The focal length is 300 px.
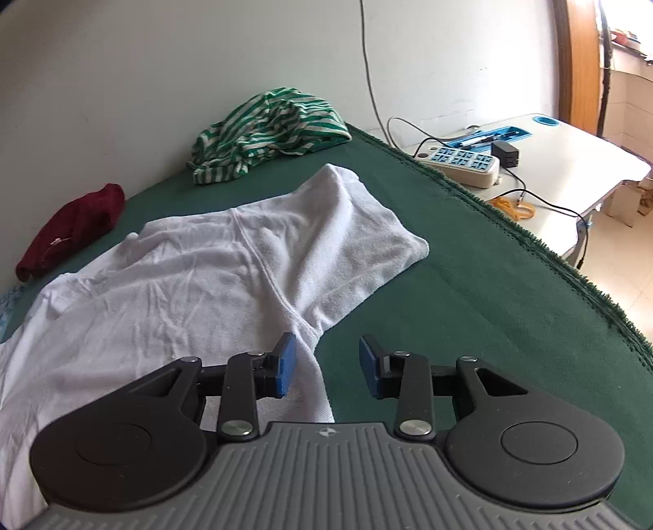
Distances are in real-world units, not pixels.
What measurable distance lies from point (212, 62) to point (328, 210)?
0.470 metres

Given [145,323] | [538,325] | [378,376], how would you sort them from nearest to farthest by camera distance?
[378,376] → [538,325] → [145,323]

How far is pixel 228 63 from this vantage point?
0.486 m

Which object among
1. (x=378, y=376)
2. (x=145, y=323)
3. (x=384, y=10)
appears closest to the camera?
(x=378, y=376)

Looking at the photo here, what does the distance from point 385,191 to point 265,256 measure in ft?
0.465

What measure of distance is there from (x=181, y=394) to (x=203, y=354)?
0.148 metres

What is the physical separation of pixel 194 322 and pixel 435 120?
74.5 cm

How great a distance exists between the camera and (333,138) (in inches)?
17.07

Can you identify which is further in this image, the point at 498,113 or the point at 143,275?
the point at 498,113

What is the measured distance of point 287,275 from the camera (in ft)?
0.794

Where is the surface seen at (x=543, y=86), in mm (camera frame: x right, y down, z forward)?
(740, -629, 712)

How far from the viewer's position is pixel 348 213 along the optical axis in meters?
0.276

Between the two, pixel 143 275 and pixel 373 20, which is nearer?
pixel 143 275

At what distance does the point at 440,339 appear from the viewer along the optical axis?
0.169 metres

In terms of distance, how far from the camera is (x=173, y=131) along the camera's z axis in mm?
529

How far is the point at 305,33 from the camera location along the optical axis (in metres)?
0.493

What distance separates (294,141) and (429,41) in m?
0.483

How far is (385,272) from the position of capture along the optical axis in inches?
8.54

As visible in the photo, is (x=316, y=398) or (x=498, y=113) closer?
(x=316, y=398)

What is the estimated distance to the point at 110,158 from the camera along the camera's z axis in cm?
50.1

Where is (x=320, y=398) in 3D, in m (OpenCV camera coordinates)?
(-0.005, 0.072, 0.157)

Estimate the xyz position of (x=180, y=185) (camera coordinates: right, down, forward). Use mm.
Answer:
(-277, -154, 502)

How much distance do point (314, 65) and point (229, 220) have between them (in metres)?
0.455
